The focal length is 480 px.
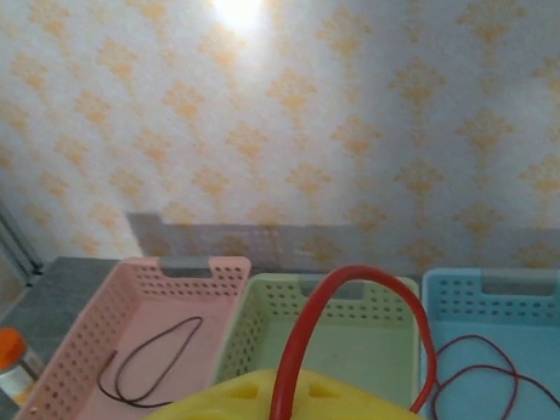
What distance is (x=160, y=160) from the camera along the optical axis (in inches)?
26.61

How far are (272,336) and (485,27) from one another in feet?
1.44

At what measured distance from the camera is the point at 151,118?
0.64 metres

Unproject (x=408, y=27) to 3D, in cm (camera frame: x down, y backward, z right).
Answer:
(-18.5, -47.8, 13.0)

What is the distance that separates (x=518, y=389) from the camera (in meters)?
0.51

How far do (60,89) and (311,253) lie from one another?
418 millimetres

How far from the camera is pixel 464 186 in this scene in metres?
0.57

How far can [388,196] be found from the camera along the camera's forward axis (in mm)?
610

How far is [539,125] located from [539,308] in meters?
0.21

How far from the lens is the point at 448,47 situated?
0.48 metres

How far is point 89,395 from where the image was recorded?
613 mm

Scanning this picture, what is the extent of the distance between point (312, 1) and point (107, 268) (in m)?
0.57

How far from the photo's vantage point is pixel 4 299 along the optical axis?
0.87 m

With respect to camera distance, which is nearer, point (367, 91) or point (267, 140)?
point (367, 91)

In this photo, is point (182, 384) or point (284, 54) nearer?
point (284, 54)

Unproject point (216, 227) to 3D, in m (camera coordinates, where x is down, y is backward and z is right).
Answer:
(0.027, -0.730, -0.096)

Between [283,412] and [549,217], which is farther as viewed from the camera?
[549,217]

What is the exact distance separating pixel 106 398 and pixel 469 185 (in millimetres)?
528

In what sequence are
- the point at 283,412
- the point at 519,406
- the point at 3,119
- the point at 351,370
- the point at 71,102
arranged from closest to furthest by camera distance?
the point at 283,412 < the point at 519,406 < the point at 351,370 < the point at 71,102 < the point at 3,119

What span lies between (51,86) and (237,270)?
355 mm

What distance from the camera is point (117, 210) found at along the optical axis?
76.7 centimetres

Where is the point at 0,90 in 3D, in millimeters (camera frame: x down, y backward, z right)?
(-170, -675, -396)

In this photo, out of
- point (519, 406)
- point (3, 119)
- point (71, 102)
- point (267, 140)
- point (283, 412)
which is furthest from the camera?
point (3, 119)
